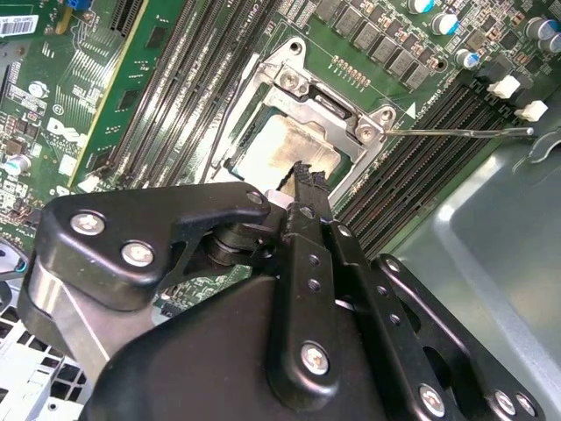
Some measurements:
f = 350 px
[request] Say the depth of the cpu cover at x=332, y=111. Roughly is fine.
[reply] 0.17 m
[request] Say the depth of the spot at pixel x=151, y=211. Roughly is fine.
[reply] 0.08 m
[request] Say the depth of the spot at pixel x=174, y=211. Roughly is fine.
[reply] 0.09 m
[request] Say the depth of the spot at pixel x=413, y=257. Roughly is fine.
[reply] 0.20 m
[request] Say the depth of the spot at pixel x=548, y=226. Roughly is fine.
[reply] 0.15 m
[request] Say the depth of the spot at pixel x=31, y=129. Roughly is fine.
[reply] 0.17 m
